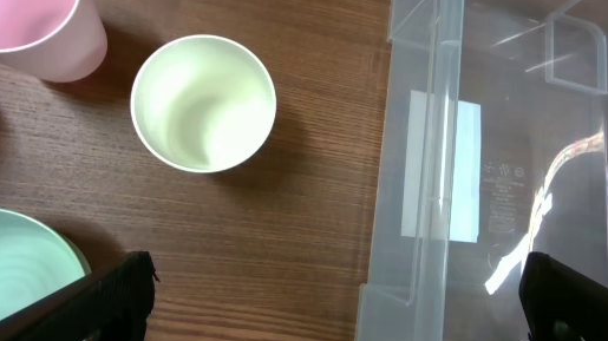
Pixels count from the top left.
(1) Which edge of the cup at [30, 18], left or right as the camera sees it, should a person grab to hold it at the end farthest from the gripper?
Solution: left
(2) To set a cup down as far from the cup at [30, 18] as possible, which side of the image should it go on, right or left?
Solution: right
